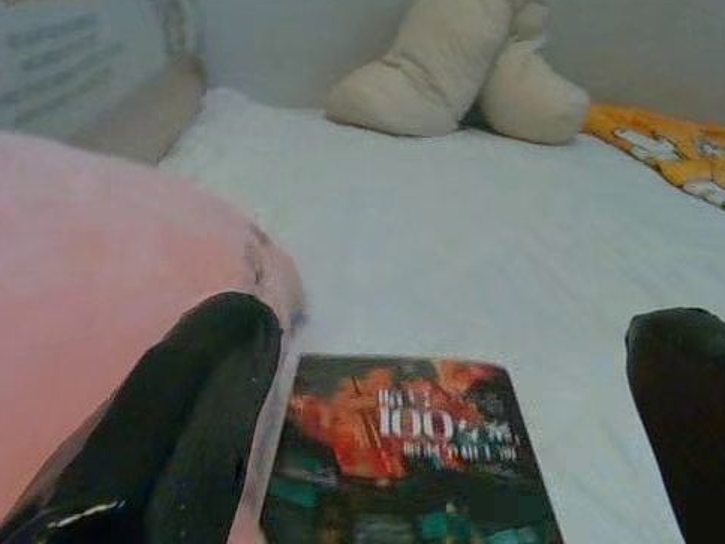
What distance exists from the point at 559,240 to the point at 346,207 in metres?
0.238

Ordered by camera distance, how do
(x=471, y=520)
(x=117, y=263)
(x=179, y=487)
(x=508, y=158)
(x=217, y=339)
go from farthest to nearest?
(x=508, y=158)
(x=471, y=520)
(x=117, y=263)
(x=217, y=339)
(x=179, y=487)

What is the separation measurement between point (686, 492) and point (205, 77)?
45.21 inches

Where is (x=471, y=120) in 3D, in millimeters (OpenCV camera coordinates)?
(198, -272, 1099)

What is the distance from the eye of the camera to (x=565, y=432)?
0.365 m

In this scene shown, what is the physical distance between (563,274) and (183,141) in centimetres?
52.1

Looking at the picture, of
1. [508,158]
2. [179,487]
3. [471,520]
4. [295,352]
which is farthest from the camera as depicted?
[508,158]

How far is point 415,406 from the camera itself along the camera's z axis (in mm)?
361

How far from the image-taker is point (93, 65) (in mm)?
647

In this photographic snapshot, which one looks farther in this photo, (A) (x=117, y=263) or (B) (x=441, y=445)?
(B) (x=441, y=445)

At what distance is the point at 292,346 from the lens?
16.09 inches

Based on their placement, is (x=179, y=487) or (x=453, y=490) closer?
(x=179, y=487)

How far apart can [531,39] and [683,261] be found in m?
0.565

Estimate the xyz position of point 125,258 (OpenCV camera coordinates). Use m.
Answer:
(-0.090, -0.005, 0.240)

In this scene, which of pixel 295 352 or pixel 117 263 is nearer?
pixel 117 263

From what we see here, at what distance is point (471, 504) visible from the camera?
298mm

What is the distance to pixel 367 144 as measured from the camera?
0.904 m

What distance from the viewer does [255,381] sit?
0.321 ft

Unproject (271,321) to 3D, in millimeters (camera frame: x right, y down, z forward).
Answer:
(-15, 9, 107)

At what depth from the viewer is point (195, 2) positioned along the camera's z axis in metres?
1.080

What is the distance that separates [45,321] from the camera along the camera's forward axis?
19.5 centimetres

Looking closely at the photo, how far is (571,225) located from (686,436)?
2.194 ft

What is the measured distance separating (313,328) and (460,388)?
114 millimetres
